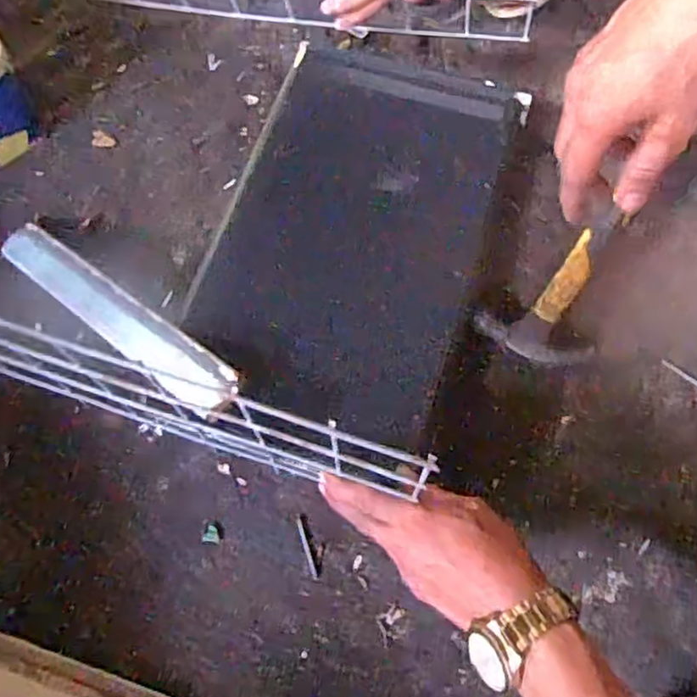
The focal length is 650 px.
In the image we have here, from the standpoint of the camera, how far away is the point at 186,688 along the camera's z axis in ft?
1.572

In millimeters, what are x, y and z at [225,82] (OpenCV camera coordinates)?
(-132, -285, 677)

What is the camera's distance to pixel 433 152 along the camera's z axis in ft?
1.981

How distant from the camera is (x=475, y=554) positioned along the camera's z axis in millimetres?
421

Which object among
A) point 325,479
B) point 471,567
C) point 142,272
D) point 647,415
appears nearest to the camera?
point 471,567

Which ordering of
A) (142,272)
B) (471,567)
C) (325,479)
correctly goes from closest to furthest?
(471,567), (325,479), (142,272)

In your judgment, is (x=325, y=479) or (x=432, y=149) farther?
(x=432, y=149)

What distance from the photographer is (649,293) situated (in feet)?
1.863

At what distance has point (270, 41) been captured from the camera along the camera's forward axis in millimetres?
676

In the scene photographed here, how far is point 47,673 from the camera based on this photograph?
48.7 cm

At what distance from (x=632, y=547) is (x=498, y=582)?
0.499ft

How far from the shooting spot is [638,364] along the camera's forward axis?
1.796 ft

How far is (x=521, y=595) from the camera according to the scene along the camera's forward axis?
1.314 feet

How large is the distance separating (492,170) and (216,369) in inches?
12.42

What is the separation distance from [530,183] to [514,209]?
0.101ft

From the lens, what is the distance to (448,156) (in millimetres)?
603

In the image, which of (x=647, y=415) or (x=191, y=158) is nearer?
(x=647, y=415)

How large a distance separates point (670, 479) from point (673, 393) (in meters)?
0.074

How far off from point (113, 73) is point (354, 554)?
21.31 inches

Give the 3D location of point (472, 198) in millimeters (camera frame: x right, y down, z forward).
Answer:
(117, -141, 593)

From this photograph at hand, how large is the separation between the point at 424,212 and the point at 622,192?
9.58 inches

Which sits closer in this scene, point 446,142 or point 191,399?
point 191,399

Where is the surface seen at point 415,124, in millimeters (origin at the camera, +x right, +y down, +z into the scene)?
(66, -218, 610)
